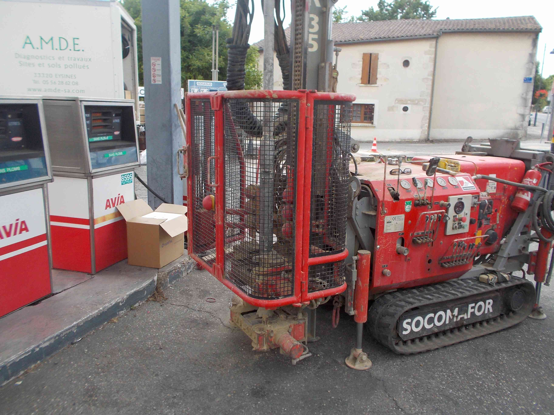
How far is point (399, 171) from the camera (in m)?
4.062
